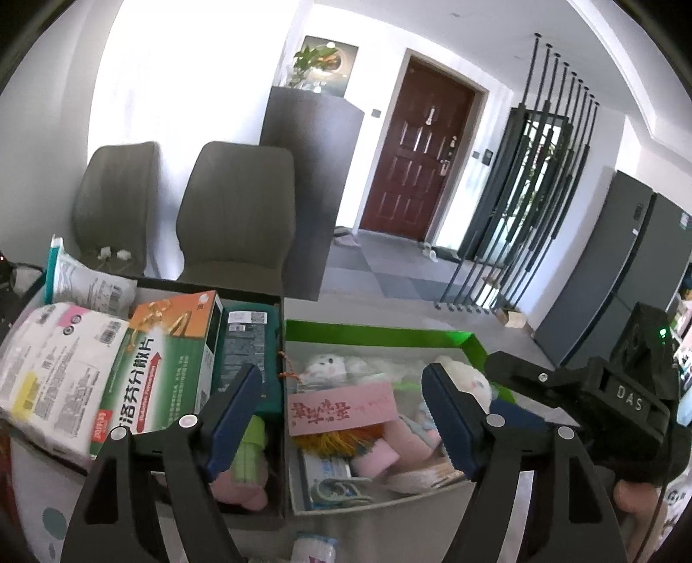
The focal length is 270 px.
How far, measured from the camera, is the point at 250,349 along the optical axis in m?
0.172

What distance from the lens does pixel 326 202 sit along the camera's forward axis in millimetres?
1100

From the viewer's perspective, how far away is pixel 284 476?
0.392 feet

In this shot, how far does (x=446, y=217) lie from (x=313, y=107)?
2503mm

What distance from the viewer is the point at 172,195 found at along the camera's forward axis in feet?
2.940

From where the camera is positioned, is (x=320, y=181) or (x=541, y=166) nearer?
(x=320, y=181)

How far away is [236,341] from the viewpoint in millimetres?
174

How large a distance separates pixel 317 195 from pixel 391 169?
77.01 inches

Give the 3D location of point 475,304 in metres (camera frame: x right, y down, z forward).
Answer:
(1.167, 0.111, 2.173)

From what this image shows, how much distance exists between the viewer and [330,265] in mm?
2155

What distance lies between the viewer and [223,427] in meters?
0.069

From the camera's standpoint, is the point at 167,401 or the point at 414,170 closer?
the point at 167,401

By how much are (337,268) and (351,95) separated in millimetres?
1673

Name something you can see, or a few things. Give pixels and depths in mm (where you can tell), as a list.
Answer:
- white printed packet (52,373)
- green-and-orange medicine carton (164,368): 130 mm
- black box (277,303)
- green-rimmed cardboard box (381,331): 311 mm
- orange tassel (335,442): 195 mm

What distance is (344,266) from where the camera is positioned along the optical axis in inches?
86.63

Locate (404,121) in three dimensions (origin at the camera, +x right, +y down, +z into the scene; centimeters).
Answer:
(63.4, -182.1, 235.5)

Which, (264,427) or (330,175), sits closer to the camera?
(264,427)

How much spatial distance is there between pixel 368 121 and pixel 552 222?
193.6cm
